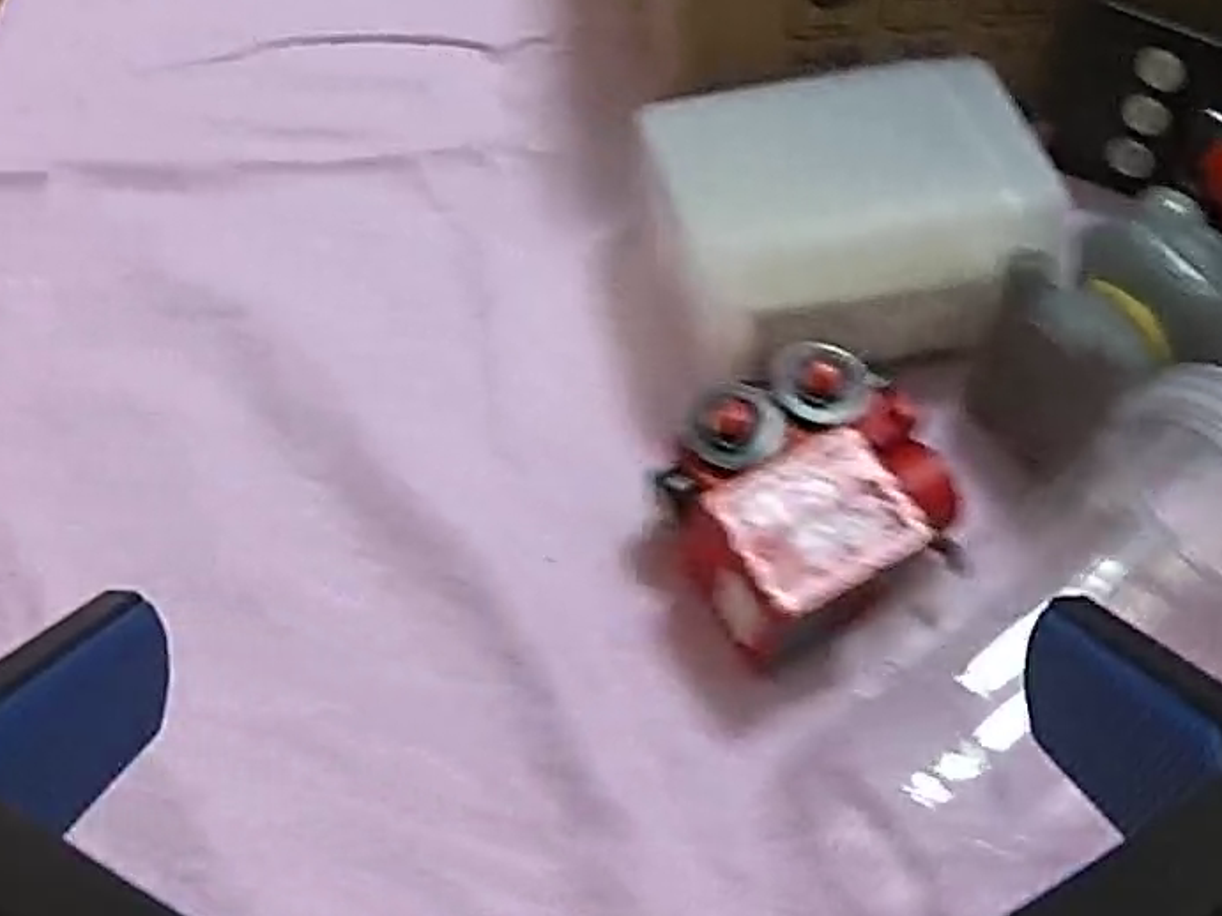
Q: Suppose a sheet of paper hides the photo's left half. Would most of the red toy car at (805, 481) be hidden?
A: no
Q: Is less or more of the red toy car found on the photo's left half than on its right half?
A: less
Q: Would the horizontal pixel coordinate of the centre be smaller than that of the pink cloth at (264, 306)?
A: no
